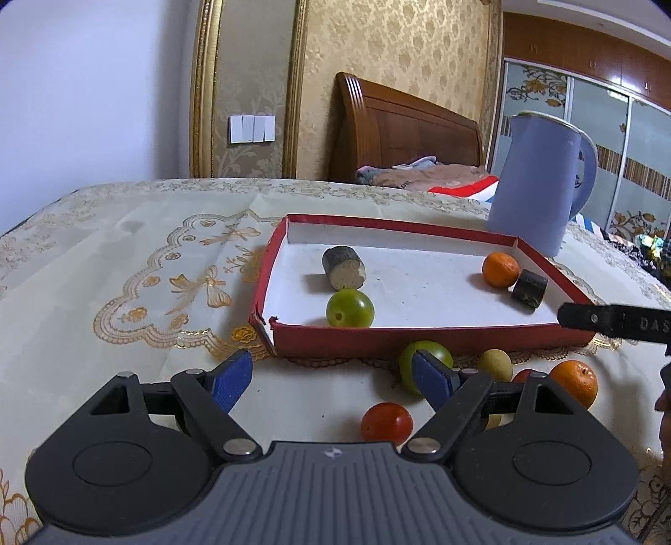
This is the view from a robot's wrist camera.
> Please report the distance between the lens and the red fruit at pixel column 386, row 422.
About 143 mm
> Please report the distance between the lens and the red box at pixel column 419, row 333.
About 190 mm
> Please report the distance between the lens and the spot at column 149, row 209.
About 432 mm
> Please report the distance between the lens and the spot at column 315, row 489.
About 48 mm
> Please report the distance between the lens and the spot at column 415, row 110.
About 1466 mm
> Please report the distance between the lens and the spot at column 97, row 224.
About 367 mm
